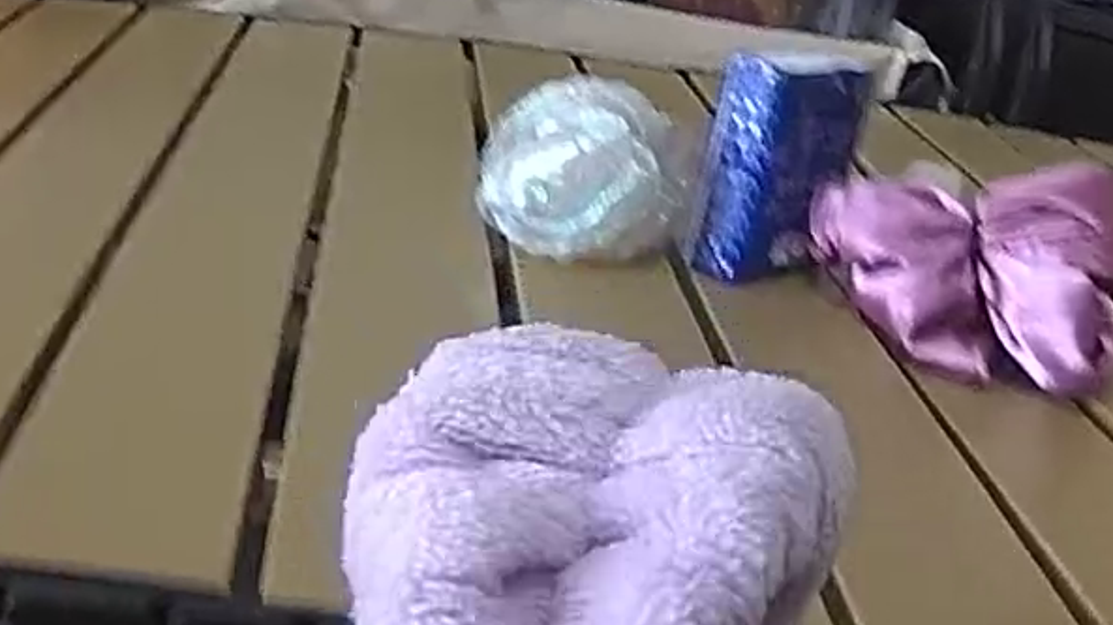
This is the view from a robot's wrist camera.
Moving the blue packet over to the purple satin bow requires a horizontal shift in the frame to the right.
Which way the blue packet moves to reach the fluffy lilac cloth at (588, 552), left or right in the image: left.
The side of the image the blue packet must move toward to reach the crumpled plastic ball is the left.
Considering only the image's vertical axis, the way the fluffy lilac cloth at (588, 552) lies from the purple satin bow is down.
